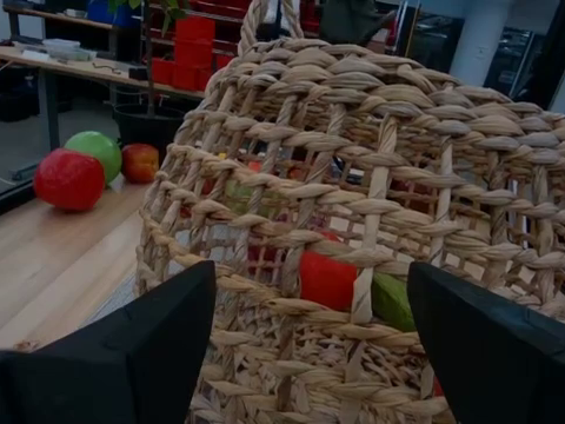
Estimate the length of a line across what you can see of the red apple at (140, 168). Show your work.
Real size ≈ 6.3 cm
Edge pixels: (140, 144), (140, 183)
Size in pixels = 183 − 144 = 39 px
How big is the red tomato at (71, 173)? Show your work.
Real size ≈ 7.4 cm
Edge pixels: (60, 207), (78, 153)
Size in pixels = √((78 − 60)² + (207 − 153)²) = 57 px
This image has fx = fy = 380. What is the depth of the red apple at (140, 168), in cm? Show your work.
Depth = focal length × real size ÷ size in pixels = 380 × 6.3 ÷ 39 = 61.4 cm
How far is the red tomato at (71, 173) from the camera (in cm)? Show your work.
Depth = focal length × real size ÷ size in pixels = 380 × 7.4 ÷ 57 = 49.3 cm
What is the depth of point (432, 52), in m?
4.436
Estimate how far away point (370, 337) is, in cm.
13.2
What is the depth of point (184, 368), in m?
0.082
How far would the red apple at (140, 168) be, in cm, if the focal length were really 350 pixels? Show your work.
Depth = focal length × real size ÷ size in pixels = 350 × 6.3 ÷ 39 = 56.5 cm
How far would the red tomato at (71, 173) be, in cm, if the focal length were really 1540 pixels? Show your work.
Depth = focal length × real size ÷ size in pixels = 1540 × 7.4 ÷ 57 = 199.9 cm
